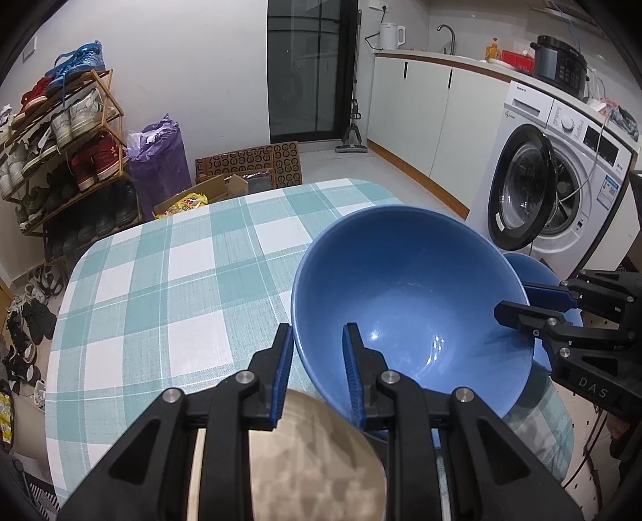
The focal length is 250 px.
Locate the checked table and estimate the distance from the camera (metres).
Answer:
[161, 305], 0.281 metres

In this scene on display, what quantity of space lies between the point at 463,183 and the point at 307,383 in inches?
52.92

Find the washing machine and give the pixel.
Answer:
(562, 200)

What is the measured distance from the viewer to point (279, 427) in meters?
0.182

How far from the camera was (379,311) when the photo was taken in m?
0.200

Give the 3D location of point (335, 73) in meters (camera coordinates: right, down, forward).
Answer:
(0.122, -1.440, 1.422)

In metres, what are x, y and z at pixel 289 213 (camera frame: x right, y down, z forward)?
(-0.052, -0.094, 0.426)

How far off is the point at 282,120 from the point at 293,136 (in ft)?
0.542

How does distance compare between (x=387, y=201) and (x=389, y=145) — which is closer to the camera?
(x=387, y=201)

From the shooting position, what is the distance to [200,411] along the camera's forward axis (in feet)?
0.209

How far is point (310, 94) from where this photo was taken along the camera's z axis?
149.9 centimetres

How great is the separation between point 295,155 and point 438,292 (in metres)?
1.080

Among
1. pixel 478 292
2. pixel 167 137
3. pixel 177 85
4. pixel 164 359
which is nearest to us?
pixel 478 292

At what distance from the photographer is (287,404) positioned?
0.609ft

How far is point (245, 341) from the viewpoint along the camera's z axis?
0.256 metres

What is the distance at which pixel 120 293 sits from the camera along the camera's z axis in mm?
286

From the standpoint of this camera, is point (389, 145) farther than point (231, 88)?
Yes

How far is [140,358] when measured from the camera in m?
0.223

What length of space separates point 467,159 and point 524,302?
1260 millimetres
